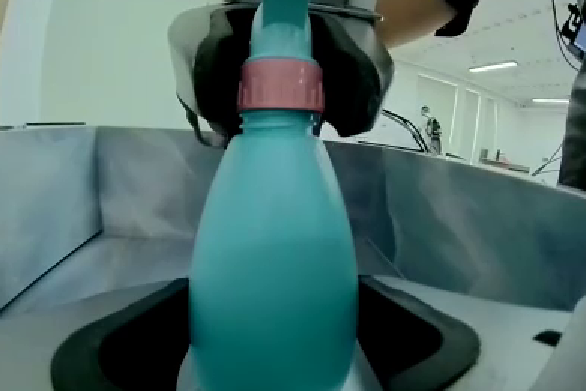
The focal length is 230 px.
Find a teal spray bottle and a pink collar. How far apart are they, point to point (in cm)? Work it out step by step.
Teal spray bottle: pixel (272, 281), depth ≈ 6.1 cm
Pink collar: pixel (281, 86), depth ≈ 6.6 cm
Difference in the image plane ≈ 5.8 cm
Depth difference = 6.6 - 6.1 = 0.5 cm
Straight-line distance = sqrt(difference in the image plane^2 + depth difference^2) = sqrt(5.8^2 + 0.5^2) = 5.8 cm
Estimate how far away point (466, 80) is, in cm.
339.5
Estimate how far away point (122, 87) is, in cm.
71.5
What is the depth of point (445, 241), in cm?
18.7
